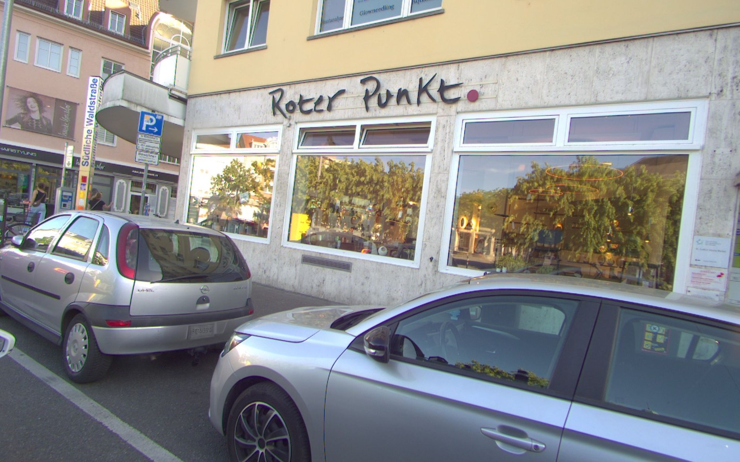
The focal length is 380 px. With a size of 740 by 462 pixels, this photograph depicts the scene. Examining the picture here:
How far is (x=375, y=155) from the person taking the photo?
23.5ft

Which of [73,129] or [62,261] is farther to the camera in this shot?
[73,129]

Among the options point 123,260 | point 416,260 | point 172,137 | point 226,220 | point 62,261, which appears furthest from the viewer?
point 172,137

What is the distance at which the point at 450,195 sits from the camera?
6431 millimetres

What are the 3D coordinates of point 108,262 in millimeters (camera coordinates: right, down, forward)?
(-2202, 170, 3179)

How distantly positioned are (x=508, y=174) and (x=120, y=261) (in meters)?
10.3

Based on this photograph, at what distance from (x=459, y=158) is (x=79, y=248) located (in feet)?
17.2

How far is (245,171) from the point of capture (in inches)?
459

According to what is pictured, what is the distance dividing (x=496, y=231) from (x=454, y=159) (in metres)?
5.50

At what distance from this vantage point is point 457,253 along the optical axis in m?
6.39

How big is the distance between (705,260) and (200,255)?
591cm

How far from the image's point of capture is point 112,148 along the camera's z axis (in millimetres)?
23651

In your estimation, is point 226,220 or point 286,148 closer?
point 286,148

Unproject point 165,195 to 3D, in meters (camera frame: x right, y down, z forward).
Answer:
(-13.88, -2.98, 25.59)

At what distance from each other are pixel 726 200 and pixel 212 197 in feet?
35.4

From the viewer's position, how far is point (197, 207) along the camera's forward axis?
10343 millimetres

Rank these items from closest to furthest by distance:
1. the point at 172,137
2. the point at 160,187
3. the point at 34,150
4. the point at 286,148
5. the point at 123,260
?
the point at 123,260
the point at 286,148
the point at 172,137
the point at 34,150
the point at 160,187

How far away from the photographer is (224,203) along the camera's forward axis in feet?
33.2

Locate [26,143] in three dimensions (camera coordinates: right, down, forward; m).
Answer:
(-19.26, -5.24, 21.22)

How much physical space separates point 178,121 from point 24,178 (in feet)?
78.9

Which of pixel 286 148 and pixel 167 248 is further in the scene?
pixel 286 148

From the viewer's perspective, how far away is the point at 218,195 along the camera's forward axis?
10965mm

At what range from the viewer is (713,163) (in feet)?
15.3
